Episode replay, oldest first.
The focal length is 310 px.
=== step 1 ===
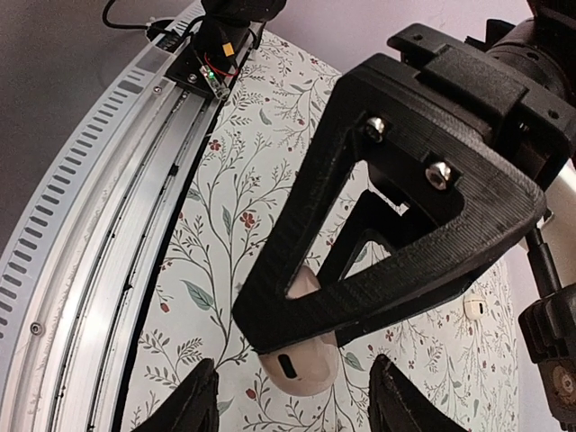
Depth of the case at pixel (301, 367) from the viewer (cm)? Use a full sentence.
The estimated depth of the case at pixel (301, 367) from the camera is 8 cm.

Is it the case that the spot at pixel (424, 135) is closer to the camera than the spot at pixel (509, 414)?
Yep.

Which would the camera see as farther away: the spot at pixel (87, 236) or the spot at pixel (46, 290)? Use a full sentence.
Looking at the spot at pixel (87, 236) and the spot at pixel (46, 290), the one further back is the spot at pixel (87, 236).

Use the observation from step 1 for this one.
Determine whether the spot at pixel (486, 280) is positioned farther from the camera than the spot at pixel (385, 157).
Yep.

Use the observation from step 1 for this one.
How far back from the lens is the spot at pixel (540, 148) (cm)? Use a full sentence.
The camera's distance to the spot at pixel (540, 148) comes out to 6 cm.

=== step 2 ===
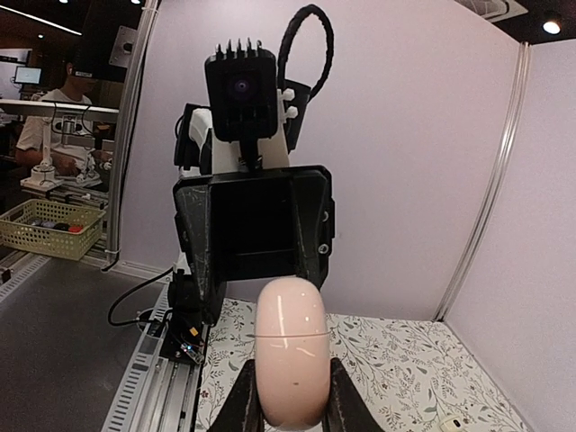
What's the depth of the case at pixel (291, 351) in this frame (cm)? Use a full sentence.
In this image, the depth of the case at pixel (291, 351) is roughly 7 cm.

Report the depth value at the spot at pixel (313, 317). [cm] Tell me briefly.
The spot at pixel (313, 317) sits 8 cm from the camera.

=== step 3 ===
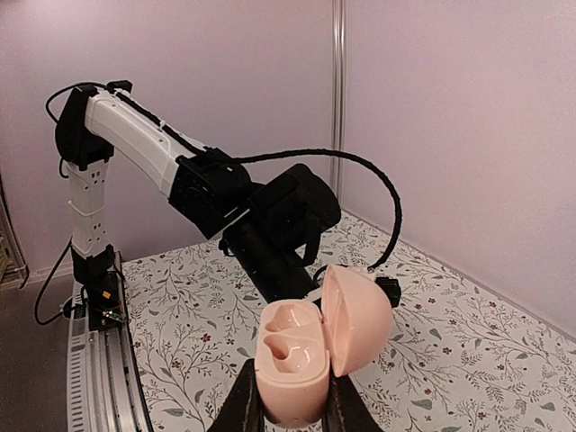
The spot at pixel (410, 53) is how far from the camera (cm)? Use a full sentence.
Looking through the camera, the spot at pixel (410, 53) is about 68 cm away.

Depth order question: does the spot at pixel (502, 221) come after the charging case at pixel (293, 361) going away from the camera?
Yep.

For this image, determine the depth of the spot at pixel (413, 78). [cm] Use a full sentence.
The camera is separated from the spot at pixel (413, 78) by 69 cm.

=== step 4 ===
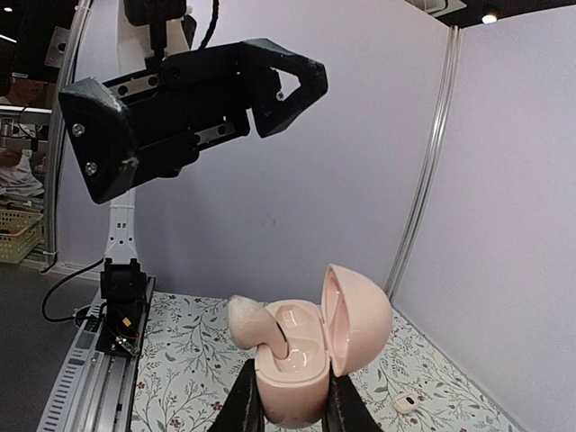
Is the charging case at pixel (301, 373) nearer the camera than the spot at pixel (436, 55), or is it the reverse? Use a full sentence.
Between the charging case at pixel (301, 373) and the spot at pixel (436, 55), the one more in the foreground is the charging case at pixel (301, 373).

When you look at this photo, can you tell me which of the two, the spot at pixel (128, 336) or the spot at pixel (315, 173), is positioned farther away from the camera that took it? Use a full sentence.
From the camera's viewpoint, the farther of the spot at pixel (128, 336) and the spot at pixel (315, 173) is the spot at pixel (315, 173).

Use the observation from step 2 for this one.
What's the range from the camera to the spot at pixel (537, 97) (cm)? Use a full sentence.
In camera coordinates, the spot at pixel (537, 97) has a depth of 65 cm.

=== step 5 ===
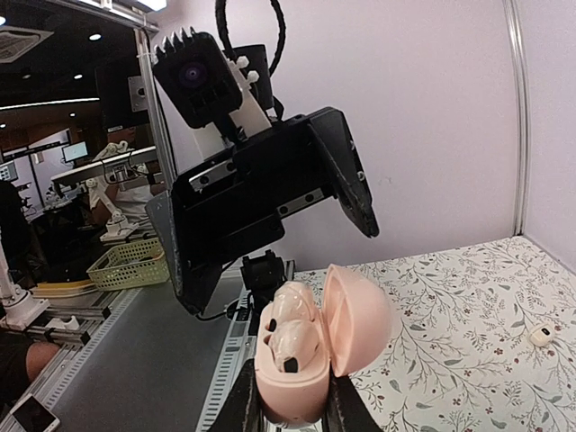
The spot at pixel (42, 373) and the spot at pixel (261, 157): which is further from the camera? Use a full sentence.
Of the pair the spot at pixel (42, 373) and the spot at pixel (261, 157), the one farther out is the spot at pixel (42, 373).

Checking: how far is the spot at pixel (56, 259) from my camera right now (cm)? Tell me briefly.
The depth of the spot at pixel (56, 259) is 289 cm.

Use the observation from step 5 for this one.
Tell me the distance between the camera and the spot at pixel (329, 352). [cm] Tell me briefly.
The spot at pixel (329, 352) sits 8 cm from the camera.

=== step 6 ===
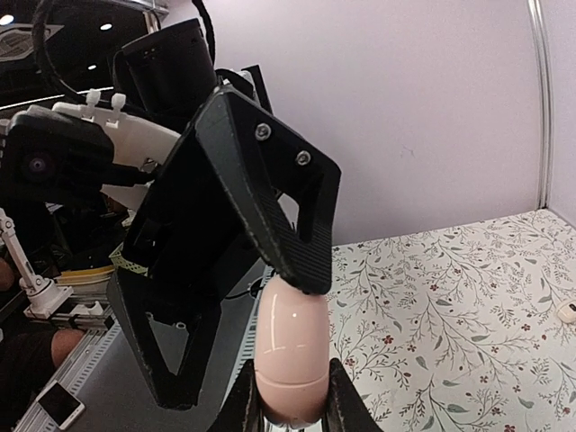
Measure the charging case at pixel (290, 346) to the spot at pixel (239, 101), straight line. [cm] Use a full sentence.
The actual distance between the charging case at pixel (290, 346) and the spot at pixel (239, 101) is close to 8 cm.

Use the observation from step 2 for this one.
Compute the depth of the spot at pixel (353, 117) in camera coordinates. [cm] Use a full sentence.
The photo places the spot at pixel (353, 117) at a depth of 70 cm.

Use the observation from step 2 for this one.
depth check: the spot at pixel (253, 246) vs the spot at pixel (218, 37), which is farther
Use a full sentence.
Between the spot at pixel (253, 246) and the spot at pixel (218, 37), the one lying at greater depth is the spot at pixel (218, 37).

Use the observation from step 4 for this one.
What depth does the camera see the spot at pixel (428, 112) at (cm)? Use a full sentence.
The camera depth at the spot at pixel (428, 112) is 84 cm.

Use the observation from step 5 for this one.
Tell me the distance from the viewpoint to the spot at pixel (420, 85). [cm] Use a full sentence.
The camera is separated from the spot at pixel (420, 85) by 70 cm.

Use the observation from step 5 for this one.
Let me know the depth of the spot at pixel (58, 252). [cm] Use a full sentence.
From where the picture was taken, the spot at pixel (58, 252) is about 299 cm away.

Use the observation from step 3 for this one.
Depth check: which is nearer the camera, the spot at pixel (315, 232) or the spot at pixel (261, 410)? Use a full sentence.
The spot at pixel (315, 232) and the spot at pixel (261, 410) differ in depth, and the closer of them is the spot at pixel (261, 410).

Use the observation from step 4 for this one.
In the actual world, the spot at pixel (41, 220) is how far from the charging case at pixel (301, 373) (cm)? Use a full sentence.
The straight-line distance between the spot at pixel (41, 220) and the charging case at pixel (301, 373) is 93 cm.

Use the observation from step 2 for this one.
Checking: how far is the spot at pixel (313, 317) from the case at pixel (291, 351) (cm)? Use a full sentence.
From the spot at pixel (313, 317) to the case at pixel (291, 351) it is 1 cm.

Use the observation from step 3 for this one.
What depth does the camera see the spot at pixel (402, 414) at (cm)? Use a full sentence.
The spot at pixel (402, 414) has a depth from the camera of 35 cm.

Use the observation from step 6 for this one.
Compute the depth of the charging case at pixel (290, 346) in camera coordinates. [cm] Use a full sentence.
The range from the camera to the charging case at pixel (290, 346) is 7 cm.

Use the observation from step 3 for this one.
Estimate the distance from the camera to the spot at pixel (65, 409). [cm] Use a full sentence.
Measured from the camera, the spot at pixel (65, 409) is 32 cm away.

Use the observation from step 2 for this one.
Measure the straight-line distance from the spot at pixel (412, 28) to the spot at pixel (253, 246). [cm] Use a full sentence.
The spot at pixel (412, 28) and the spot at pixel (253, 246) sit about 75 cm from each other.

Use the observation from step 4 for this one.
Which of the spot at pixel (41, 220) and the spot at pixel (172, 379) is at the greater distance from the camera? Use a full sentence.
Looking at the spot at pixel (41, 220) and the spot at pixel (172, 379), the one further back is the spot at pixel (41, 220).

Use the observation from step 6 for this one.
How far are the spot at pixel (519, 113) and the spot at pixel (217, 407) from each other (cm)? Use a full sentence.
The distance from the spot at pixel (519, 113) to the spot at pixel (217, 407) is 98 cm.

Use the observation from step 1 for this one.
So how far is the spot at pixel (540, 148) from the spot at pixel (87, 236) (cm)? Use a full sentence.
As the crow flies, the spot at pixel (540, 148) to the spot at pixel (87, 236) is 28 cm.

